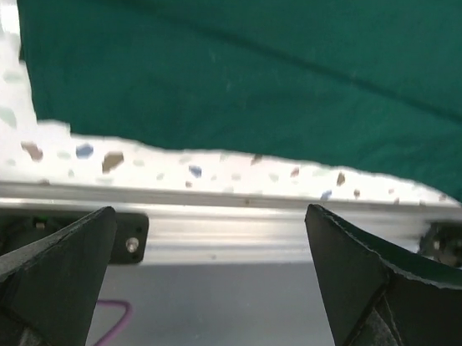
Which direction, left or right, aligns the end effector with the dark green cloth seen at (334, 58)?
right
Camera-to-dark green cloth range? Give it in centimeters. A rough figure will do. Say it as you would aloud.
twenty-nine centimetres
